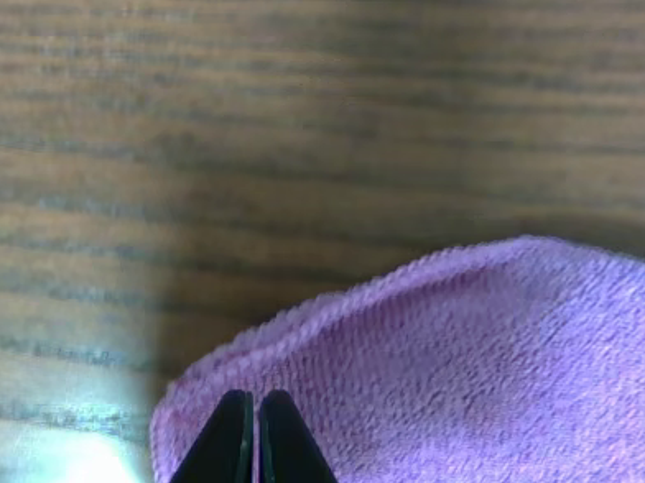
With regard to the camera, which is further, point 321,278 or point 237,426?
point 321,278

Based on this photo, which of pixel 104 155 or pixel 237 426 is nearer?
pixel 237 426

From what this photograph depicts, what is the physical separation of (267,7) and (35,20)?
0.054 meters

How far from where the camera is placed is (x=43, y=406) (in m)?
0.113

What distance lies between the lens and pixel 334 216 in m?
0.121

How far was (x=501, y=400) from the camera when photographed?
117mm

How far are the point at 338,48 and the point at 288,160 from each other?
0.092 feet

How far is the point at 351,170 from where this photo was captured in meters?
0.122

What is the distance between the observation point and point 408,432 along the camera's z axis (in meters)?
0.115

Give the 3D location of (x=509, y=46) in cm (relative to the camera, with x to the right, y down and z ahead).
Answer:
(4.2, -4.5, 12.6)

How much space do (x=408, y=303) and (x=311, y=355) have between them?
0.023 metres

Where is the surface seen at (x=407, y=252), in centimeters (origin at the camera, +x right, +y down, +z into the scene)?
(1.8, 0.2, 12.3)

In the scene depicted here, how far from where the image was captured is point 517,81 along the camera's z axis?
0.126m

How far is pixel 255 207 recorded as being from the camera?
119mm

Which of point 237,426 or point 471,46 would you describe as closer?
point 237,426

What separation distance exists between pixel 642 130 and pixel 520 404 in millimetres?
68

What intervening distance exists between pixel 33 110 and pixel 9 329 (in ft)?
0.164

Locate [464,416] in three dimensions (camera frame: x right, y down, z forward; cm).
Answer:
(2.9, 3.6, 11.6)

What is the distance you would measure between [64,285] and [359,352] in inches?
2.62

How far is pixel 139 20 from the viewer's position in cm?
11.7

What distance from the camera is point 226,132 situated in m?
0.119
